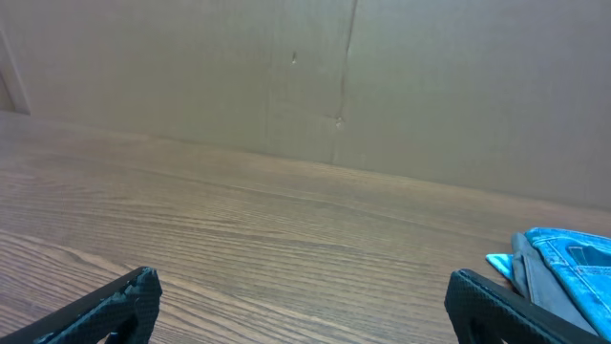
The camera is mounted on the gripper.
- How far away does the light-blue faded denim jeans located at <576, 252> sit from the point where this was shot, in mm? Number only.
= 342
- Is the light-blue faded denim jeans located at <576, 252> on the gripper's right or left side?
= right
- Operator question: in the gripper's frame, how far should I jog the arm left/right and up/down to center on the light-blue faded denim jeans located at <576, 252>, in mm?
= right by 303 and down by 154
